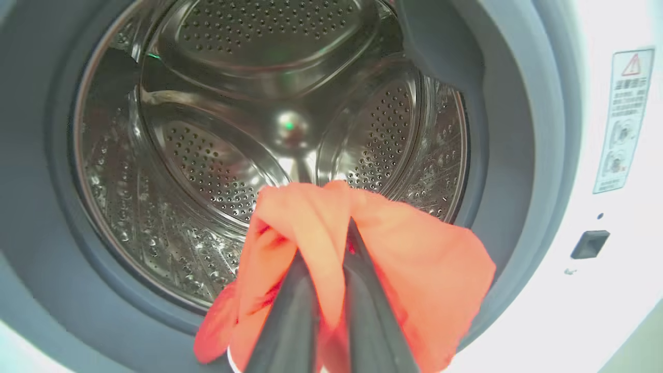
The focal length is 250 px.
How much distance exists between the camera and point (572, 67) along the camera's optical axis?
118mm

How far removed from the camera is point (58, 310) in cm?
16.0

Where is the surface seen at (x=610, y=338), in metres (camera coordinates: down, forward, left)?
(0.110, 0.187, -0.221)

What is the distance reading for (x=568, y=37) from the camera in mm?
111

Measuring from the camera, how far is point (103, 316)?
0.185 metres

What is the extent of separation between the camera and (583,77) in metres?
0.118

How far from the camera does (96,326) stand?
17.9 cm

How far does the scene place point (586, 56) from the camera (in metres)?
0.113

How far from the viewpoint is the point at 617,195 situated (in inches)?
5.68

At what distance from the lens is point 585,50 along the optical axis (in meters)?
0.112
